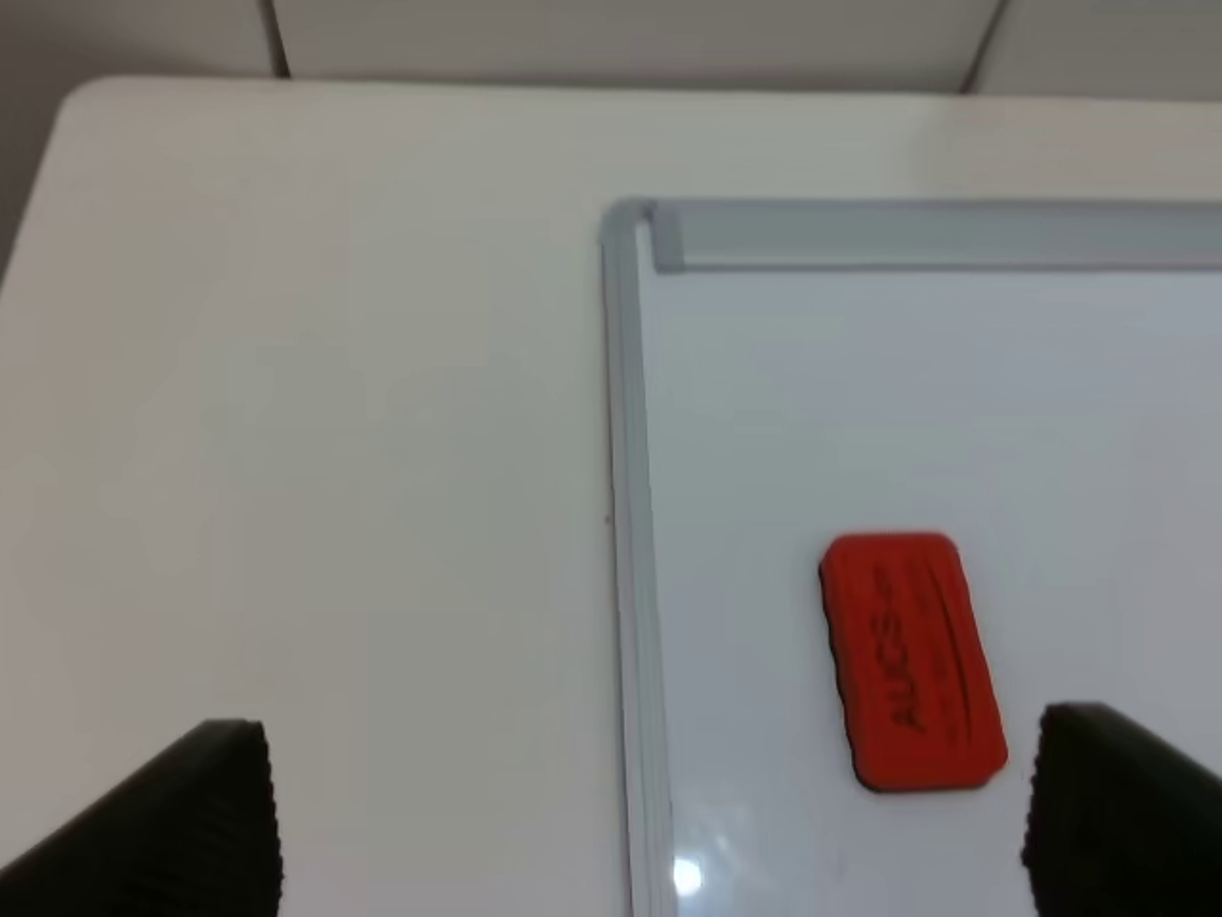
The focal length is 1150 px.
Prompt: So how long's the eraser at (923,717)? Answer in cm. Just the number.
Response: 11.3

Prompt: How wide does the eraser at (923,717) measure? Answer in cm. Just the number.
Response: 6.4

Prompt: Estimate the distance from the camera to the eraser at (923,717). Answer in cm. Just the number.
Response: 47.8

